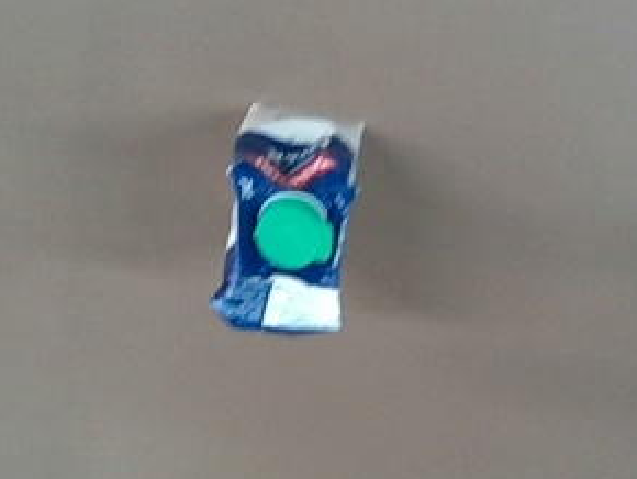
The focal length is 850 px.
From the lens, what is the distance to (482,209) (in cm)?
57.5

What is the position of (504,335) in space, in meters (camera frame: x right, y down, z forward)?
(0.133, 0.069, 0.602)

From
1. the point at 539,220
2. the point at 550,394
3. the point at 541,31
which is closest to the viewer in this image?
the point at 541,31

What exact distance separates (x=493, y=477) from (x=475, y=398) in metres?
0.070

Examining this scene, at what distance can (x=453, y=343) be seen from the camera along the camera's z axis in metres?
0.605

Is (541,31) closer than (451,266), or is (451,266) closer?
(541,31)

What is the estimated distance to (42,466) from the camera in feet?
2.118

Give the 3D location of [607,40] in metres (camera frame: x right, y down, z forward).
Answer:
(0.184, -0.126, 0.540)

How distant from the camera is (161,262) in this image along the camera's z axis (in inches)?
23.39

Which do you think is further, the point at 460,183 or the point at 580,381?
the point at 580,381

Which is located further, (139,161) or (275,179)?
(139,161)

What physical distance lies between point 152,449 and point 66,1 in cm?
32.2

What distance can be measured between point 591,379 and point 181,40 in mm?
371

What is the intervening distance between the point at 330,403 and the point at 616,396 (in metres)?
0.211

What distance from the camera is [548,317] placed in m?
0.597

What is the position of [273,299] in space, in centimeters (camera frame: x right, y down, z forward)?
(-2.1, 2.8, 39.8)

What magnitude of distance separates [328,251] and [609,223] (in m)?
0.272

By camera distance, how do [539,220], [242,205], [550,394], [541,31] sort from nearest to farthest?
[242,205] → [541,31] → [539,220] → [550,394]

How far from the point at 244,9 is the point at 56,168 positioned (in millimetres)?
164

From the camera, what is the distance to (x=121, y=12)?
54.6 cm

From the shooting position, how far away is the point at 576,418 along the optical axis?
2.032 ft

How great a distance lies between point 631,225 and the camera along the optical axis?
0.575 m

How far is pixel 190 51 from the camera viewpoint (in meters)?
0.552
